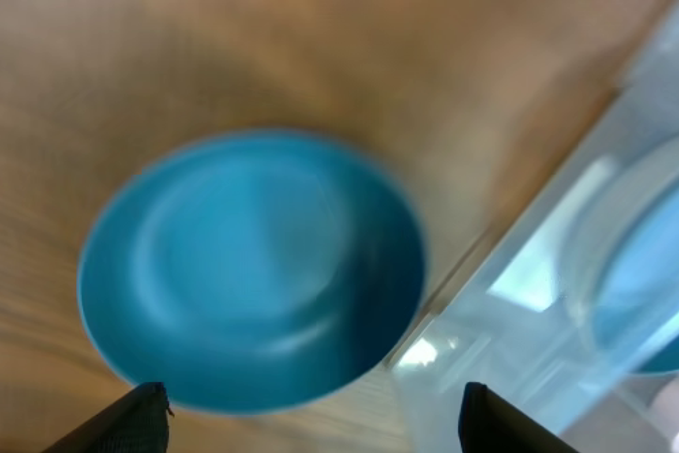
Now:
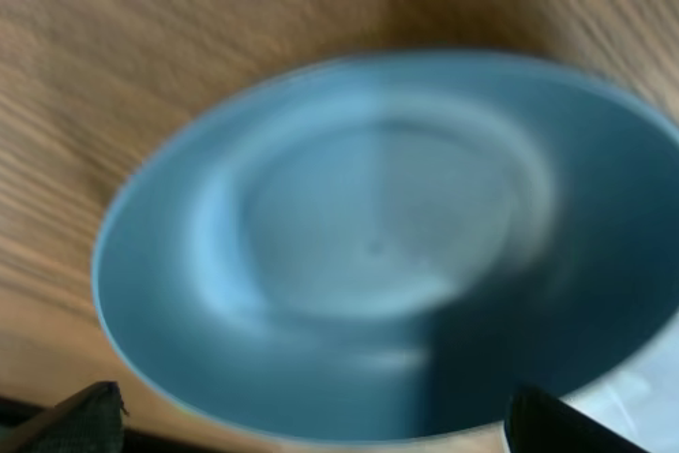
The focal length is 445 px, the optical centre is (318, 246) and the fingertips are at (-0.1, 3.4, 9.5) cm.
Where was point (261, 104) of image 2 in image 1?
[159, 175]
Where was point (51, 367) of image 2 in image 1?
[43, 412]
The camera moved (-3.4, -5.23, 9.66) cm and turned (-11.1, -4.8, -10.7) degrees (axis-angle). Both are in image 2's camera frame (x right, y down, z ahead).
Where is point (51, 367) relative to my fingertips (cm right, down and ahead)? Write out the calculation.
Match in image 1: (43, 412)
Lens distortion: small
Without the rotation = (43, 412) rotated by (11.1, 4.8, 10.7) degrees = (86, 269)
Shift in y = 269 - 367 = -98 px
Pixels from centre = 269 - 246 = 23 px
Depth = (focal length × move down - pixels from centre × move ahead) / shift = (445 × (-5.23) - 23 × 9.66) / (-98) = (-2327.35 - 222.18) / (-98) = -2549.53 / (-98) = 26.0 cm
Right of the camera ≈ -15.9 cm
Down from the camera ≈ 7.2 cm
From the fingertips = (right, down, depth) - fingertips = (-15.9, 7.2, 26.0) - (-0.1, 3.4, 9.5) = (-15.8, 3.8, 16.5) cm
Would closing now pinch that exact spot? no
